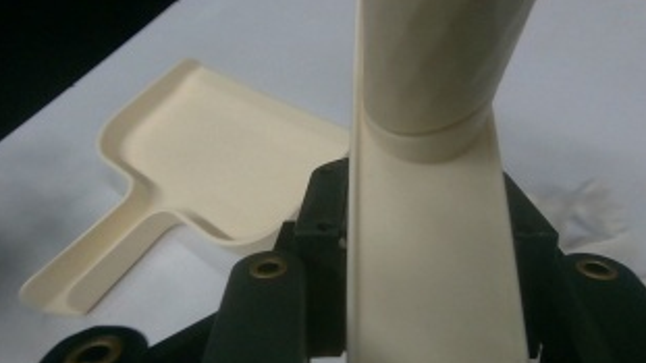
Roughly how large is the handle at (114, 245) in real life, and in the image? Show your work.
Physical size: about 7.9 cm
Edges: (43, 308), (154, 211)
Size in the image = sqrt((154 - 43)^2 + (308 - 211)^2) = 147 px
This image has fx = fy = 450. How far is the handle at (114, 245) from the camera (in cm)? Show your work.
Distance = focal length * physical size / size in the image = 450 * 7.9 / 147 = 24.2 cm
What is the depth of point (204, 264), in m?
0.25
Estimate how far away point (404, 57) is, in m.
0.07
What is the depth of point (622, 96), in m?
0.26
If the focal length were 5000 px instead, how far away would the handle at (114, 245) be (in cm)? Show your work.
Distance = focal length * physical size / size in the image = 5000 * 7.9 / 147 = 268.7 cm
